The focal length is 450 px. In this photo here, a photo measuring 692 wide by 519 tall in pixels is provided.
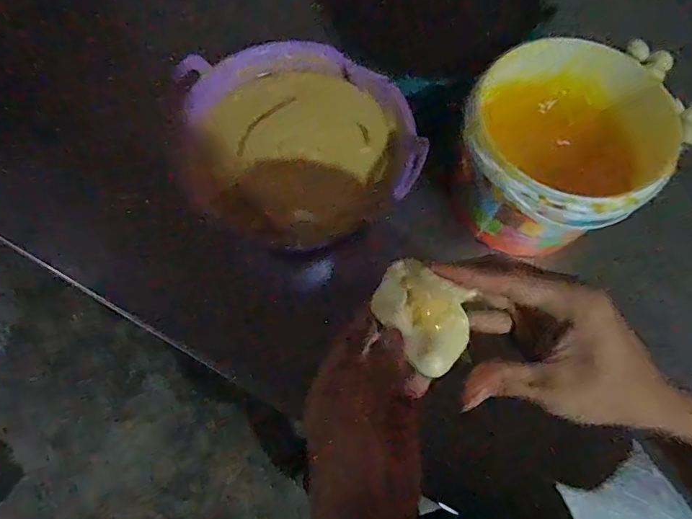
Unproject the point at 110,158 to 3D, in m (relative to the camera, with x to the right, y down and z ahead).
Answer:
(-0.255, -0.109, 0.483)

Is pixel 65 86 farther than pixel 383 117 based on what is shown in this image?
No

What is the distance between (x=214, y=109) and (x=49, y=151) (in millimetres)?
204

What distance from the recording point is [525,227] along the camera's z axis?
0.575 metres

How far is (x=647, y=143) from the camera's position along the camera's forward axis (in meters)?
0.531

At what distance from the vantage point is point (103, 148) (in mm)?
479

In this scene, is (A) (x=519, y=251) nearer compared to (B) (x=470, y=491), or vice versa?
(B) (x=470, y=491)

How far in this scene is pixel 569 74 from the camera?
1.921 ft

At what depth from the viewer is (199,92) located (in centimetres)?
56.4

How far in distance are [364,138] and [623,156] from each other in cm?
30.5

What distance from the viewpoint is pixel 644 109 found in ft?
1.745

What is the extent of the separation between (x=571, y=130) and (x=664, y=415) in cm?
42.0

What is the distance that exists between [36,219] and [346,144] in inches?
14.06

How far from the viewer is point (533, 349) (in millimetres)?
293

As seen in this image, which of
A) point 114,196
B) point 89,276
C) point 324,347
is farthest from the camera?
point 324,347

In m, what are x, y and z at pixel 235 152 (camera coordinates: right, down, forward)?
(-0.142, -0.137, 0.580)

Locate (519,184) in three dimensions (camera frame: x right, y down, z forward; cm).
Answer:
(18.2, -7.9, 48.7)

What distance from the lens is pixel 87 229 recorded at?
0.452 m

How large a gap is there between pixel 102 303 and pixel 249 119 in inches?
11.63

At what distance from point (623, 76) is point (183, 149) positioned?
1.727 feet

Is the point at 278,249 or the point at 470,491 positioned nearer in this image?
the point at 470,491

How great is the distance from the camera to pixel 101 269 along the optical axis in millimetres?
452

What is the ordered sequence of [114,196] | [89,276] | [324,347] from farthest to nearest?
[324,347] > [114,196] > [89,276]
